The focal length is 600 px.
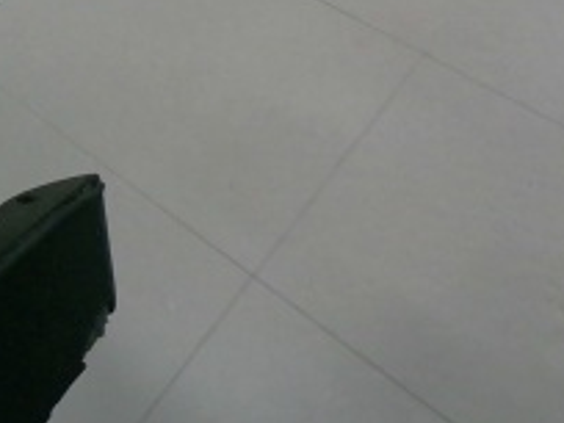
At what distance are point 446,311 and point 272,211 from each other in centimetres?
6.1

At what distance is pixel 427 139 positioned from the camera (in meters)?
0.185

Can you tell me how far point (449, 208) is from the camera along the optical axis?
17.7cm

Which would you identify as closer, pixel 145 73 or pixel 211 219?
pixel 211 219

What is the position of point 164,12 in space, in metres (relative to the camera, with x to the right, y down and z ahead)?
(-0.043, -0.075, 0.225)

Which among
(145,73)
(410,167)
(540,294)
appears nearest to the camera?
(540,294)

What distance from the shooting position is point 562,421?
15.2 centimetres

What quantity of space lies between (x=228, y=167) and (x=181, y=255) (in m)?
0.032

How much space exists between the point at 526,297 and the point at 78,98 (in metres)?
0.165

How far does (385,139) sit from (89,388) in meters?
0.114

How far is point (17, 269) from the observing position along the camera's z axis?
7.3 cm

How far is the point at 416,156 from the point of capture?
7.26 inches

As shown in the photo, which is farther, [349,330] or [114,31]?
[114,31]

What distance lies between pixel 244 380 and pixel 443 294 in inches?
2.39

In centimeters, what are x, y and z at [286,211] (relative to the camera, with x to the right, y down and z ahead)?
(0.2, 0.0, 18.8)

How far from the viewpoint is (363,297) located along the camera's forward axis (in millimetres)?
174

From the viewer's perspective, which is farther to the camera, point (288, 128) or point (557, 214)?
point (288, 128)

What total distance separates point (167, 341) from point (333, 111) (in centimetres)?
8.7

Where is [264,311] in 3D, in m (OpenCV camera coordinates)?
(-0.005, 0.029, 0.179)

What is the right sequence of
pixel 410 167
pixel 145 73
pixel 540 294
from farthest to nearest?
pixel 145 73 > pixel 410 167 > pixel 540 294

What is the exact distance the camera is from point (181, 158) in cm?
20.2

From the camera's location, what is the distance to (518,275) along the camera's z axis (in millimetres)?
166

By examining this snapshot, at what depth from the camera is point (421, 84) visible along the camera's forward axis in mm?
192
